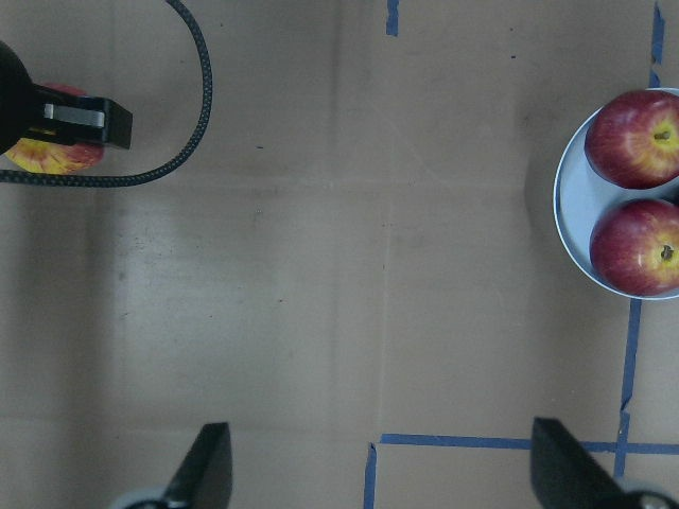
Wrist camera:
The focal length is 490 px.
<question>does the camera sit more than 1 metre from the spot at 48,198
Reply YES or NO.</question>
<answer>NO</answer>
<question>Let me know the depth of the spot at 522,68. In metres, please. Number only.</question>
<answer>0.436</answer>
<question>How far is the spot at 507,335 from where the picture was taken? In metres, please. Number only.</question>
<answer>0.459</answer>
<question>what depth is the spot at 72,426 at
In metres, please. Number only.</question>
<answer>0.470</answer>
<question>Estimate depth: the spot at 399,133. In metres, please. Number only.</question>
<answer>0.443</answer>
